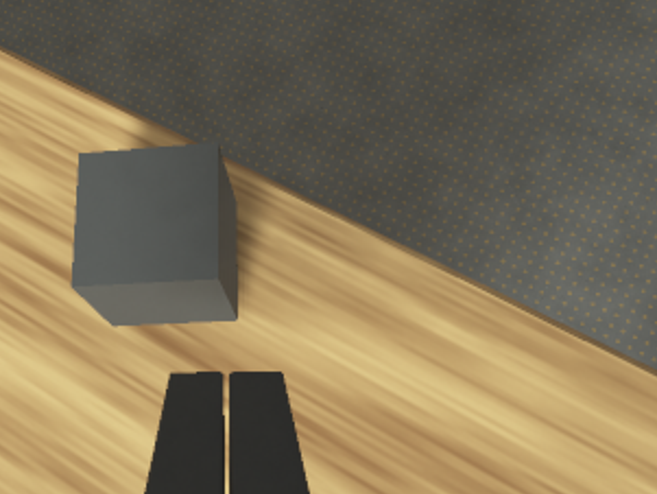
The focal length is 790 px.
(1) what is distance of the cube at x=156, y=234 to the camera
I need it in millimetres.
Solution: Depth: 143 mm.
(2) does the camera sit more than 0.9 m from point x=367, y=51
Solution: Yep.
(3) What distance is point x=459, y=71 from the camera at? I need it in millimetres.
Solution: That's 1080 mm.
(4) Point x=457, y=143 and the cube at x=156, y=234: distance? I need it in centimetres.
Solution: It comes to 92.9 cm.
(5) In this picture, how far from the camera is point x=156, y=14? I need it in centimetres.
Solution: 113.0 cm from the camera.
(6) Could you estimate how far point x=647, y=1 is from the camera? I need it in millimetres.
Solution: Roughly 1109 mm.
